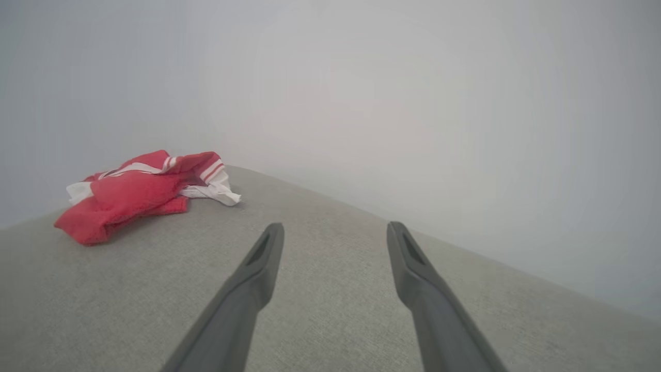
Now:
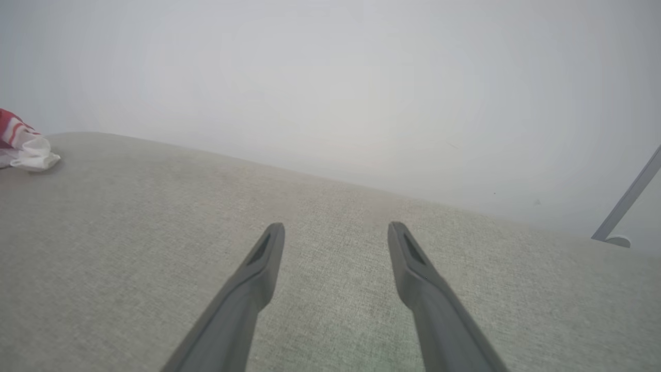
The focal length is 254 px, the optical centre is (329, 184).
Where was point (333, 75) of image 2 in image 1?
[466, 151]
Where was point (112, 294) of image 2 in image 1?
[318, 333]
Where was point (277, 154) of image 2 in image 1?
[391, 207]
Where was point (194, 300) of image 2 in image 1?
[384, 354]
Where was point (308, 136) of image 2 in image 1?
[426, 197]
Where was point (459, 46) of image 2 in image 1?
[604, 146]
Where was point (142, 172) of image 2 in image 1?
[295, 214]
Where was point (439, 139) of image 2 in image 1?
[568, 225]
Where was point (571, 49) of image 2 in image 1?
out of view
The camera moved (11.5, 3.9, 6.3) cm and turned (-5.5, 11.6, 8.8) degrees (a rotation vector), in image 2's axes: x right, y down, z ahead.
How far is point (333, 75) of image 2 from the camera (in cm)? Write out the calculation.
Match in image 1: (466, 151)
Lens distortion: small
With the camera's turn undone = (466, 151) rotated by (5.5, -11.6, -8.8) degrees = (400, 114)
Disparity in x = 400 - 333 = 67 px
Pixels from centre = 400 - 329 = 71 px
Depth = (focal length × move right - pixels from centre × move ahead) / disparity = (254 × 11.5 - 71 × 6.3) / 67 = (2921 - 447.3) / 67 = 2473.7 / 67 = 36.9 cm
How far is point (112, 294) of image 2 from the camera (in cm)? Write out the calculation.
Match in image 1: (318, 333)
Lens distortion: too large to triangulate
Depth by eye ≈ 17.3 cm
